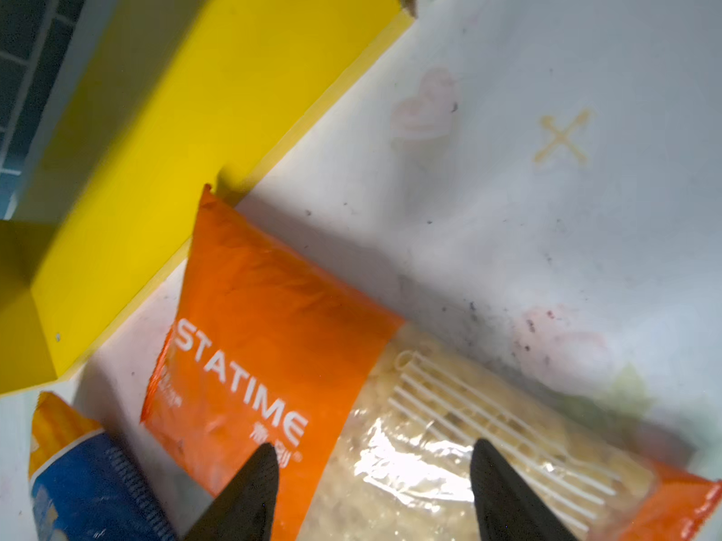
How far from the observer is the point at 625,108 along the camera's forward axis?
125 millimetres

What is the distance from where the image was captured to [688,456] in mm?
116

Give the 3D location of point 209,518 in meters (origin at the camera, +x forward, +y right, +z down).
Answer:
(0.063, -0.032, 0.049)

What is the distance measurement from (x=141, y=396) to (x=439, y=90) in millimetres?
349

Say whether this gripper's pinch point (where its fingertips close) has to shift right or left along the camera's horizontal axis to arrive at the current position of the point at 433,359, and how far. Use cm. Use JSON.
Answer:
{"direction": "right", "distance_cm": 2.8}

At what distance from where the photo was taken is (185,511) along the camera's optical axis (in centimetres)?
27.0

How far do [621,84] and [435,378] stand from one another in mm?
137

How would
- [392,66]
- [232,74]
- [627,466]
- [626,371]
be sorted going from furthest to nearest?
1. [232,74]
2. [392,66]
3. [626,371]
4. [627,466]

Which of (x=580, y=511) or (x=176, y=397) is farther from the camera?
(x=176, y=397)

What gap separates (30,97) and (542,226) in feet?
1.753

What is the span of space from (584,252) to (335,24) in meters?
0.170

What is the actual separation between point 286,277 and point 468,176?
0.335 ft

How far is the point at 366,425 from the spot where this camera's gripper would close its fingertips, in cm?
3.1

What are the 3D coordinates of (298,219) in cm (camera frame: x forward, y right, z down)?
(20.2, -4.0, -3.1)

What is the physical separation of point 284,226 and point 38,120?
390 millimetres

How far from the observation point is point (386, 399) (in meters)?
0.121

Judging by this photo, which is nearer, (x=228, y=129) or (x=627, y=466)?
(x=627, y=466)

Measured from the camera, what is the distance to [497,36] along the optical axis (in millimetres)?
147

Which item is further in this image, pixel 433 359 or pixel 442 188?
pixel 442 188

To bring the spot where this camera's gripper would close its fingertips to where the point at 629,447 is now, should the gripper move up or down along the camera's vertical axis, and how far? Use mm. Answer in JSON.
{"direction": "down", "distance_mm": 18}

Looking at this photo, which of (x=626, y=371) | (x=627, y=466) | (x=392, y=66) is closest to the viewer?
(x=627, y=466)

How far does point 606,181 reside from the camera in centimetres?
12.8

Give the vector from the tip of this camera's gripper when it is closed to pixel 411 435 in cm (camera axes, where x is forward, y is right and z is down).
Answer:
(2.5, 1.9, 0.7)

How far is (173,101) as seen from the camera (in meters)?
0.238

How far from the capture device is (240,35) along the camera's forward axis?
0.673ft

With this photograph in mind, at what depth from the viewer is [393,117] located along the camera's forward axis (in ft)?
0.559

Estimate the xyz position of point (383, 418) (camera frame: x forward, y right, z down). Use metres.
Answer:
(0.121, 0.009, 0.056)
